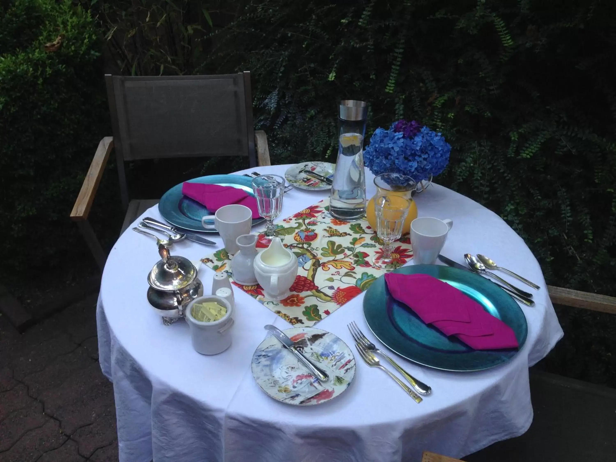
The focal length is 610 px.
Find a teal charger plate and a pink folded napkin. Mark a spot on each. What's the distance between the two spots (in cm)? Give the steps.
Teal charger plate: at (430, 337), depth ≈ 115.5 cm
Pink folded napkin: at (450, 311), depth ≈ 118.1 cm
Difference in the image plane ≈ 6.5 cm
Depth difference = 118.1 - 115.5 = 2.6 cm
Distance = sqrt(difference in the image plane^2 + depth difference^2) = sqrt(6.5^2 + 2.6^2) = 7.0 cm
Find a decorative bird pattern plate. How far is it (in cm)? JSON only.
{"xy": [296, 374], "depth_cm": 108.4}
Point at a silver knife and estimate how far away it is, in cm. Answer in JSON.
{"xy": [504, 287], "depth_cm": 129.6}
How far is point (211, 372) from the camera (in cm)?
110.0
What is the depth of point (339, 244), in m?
1.444
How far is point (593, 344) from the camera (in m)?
2.077
